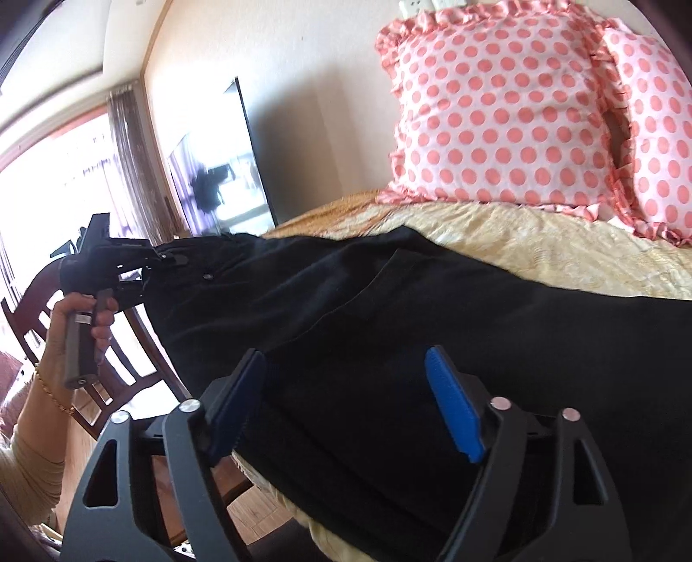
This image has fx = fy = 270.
Input: Is the bed at (541, 242) nearer the camera than the pants at (433, 329), or is it the reverse?
Output: It's the pants.
Input: I want to know how far the pants at (433, 329) is from the spot at pixel (299, 225). [centimetres]
Output: My estimate is 42.3 centimeters.
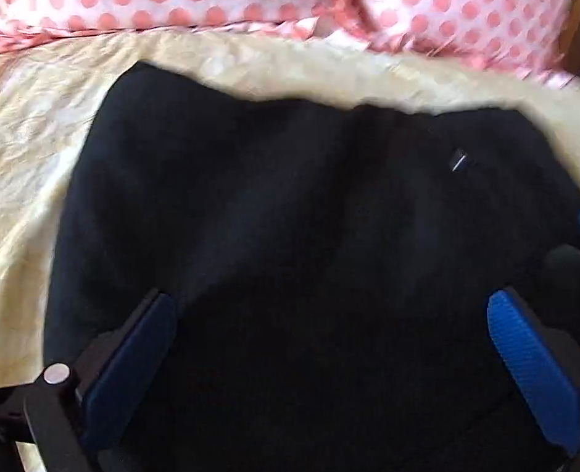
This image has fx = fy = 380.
Input: Is the black pants at (309, 254) nearer the camera than the spot at pixel (381, 445), or is it the reverse?
Output: It's the spot at pixel (381, 445).
Input: I want to know how far the spot at pixel (381, 445) is from the black pants at (309, 254). [centimetres]
Output: My estimate is 7.6 centimeters.
